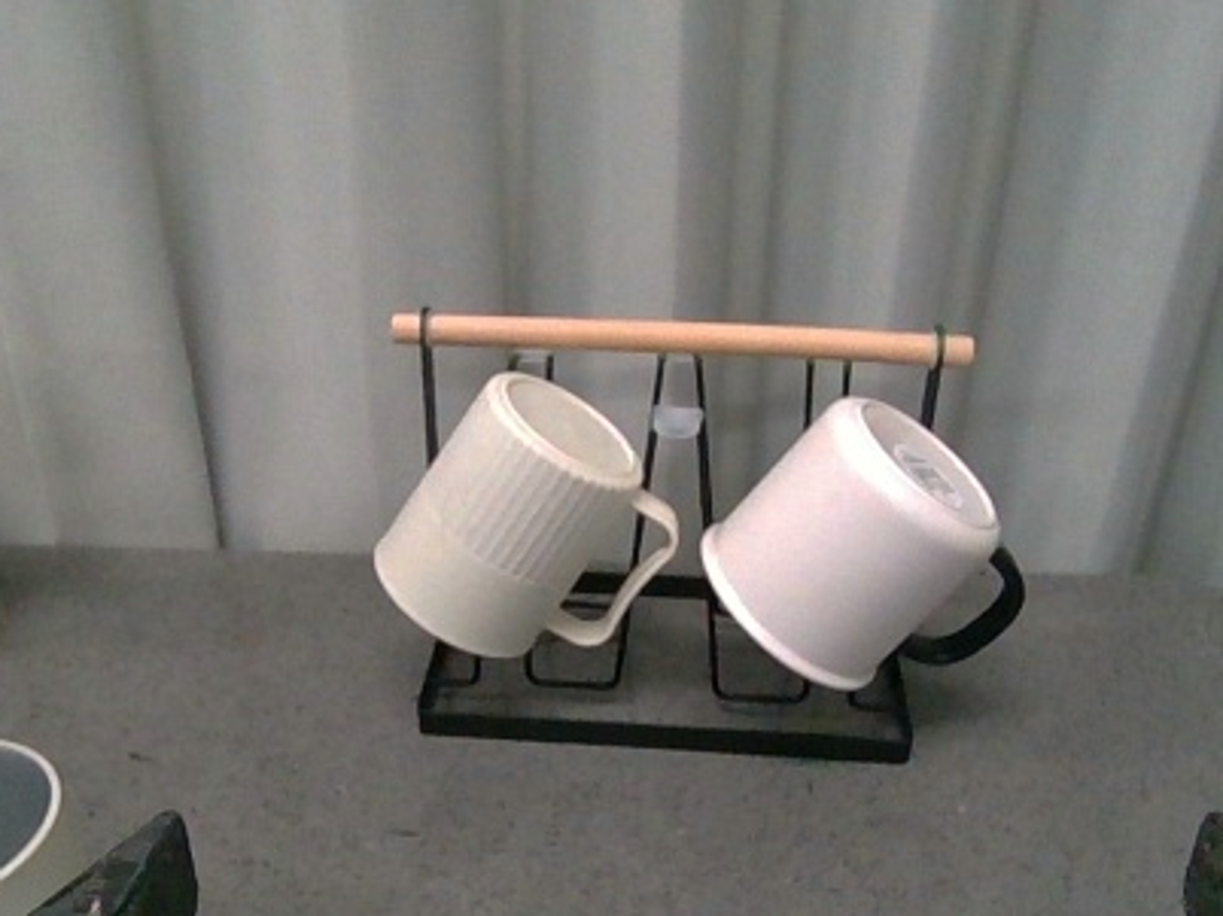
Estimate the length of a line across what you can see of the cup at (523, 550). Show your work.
Real size: about 11.3 cm
Endpoints: (460, 646), (609, 424)
Apparent size = sqrt((609 - 460)^2 + (646 - 424)^2) = 267 px
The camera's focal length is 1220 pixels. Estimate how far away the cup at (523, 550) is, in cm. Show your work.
Depth = focal length * real size / apparent size = 1220 * 11.3 / 267 = 51.6 cm
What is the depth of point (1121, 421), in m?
0.647
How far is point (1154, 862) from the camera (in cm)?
49.1
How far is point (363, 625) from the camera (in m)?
0.643
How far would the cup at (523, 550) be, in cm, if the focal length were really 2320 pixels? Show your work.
Depth = focal length * real size / apparent size = 2320 * 11.3 / 267 = 98.2 cm
